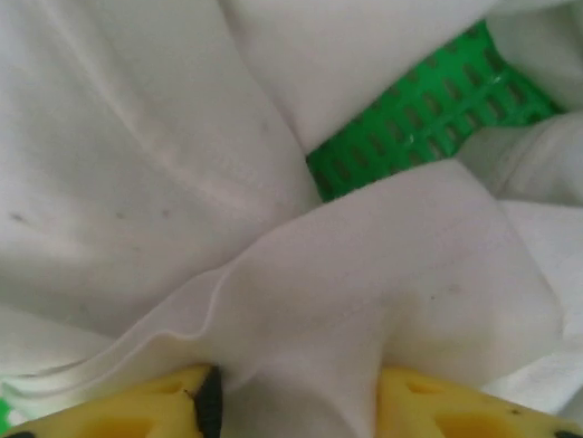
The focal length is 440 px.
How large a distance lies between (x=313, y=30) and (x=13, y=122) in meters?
0.05

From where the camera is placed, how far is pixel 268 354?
0.263ft

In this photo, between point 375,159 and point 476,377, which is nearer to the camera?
point 476,377

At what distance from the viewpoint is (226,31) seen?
0.08 m

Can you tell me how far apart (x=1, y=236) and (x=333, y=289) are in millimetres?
57

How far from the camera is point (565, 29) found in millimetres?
99

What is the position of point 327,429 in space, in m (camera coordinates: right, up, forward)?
(0.007, -0.038, 0.080)

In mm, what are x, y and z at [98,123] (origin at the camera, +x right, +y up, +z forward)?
(-31, 15, 71)

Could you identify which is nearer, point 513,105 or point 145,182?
point 145,182

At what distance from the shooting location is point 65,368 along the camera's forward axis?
0.07m

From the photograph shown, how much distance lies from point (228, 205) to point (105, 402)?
3.9cm

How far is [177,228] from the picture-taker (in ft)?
0.26

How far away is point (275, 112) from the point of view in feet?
0.28

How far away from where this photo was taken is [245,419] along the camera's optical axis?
85mm

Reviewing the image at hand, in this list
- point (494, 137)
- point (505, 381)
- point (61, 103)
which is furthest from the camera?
point (494, 137)

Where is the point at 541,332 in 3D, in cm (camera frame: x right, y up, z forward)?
(4.6, -2.1, 8.0)

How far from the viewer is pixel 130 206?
2.95 inches

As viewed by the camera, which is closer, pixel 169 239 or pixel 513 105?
pixel 169 239

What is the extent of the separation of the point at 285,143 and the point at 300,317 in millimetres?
34

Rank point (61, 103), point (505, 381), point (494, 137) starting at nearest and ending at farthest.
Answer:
1. point (61, 103)
2. point (505, 381)
3. point (494, 137)

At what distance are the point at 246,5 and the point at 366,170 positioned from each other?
0.228 feet

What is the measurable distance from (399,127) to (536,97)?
0.127 feet

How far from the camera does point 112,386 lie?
0.250ft
